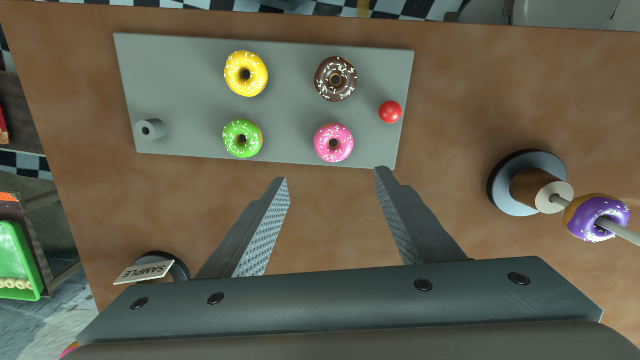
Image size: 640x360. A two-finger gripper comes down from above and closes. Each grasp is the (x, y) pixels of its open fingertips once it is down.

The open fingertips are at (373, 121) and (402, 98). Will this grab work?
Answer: Yes

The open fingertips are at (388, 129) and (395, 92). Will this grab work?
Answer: Yes

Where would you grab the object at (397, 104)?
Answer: [[378, 129], [397, 90]]

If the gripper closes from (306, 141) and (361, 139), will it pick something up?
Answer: Yes

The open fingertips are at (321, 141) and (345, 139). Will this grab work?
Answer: No

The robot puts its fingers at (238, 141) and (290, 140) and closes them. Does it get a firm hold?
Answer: No

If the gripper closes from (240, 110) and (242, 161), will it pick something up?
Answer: Yes

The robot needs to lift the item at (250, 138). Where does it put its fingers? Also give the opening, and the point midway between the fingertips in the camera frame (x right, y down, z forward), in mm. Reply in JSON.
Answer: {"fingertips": [[229, 111], [260, 160]], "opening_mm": 68, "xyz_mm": [-93, -53, 309]}

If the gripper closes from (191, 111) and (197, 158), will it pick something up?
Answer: No

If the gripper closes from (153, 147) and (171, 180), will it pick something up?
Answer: No

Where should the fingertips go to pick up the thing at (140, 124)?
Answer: [[146, 110], [161, 146]]

